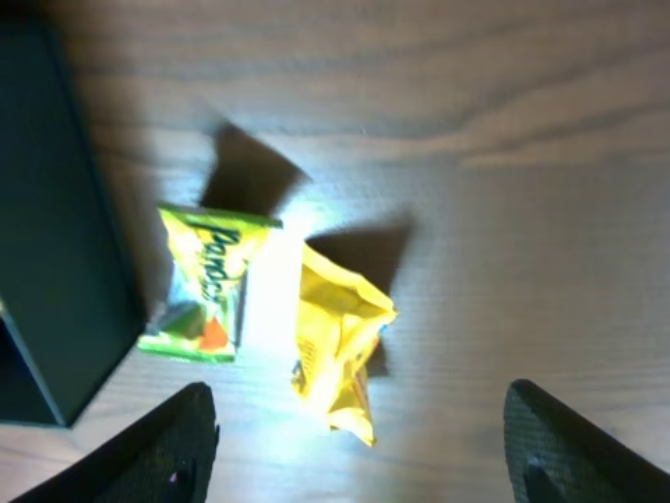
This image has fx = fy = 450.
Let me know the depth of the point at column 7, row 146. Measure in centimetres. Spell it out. nineteen centimetres
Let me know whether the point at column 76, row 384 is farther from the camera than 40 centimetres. no
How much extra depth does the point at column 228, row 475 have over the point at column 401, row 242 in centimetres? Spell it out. thirteen centimetres
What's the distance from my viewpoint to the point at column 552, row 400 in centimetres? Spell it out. eight centimetres
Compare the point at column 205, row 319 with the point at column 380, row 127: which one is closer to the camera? the point at column 380, row 127
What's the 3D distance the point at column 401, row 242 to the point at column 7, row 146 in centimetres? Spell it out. eighteen centimetres
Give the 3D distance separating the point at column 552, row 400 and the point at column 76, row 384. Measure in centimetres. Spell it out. twenty-three centimetres
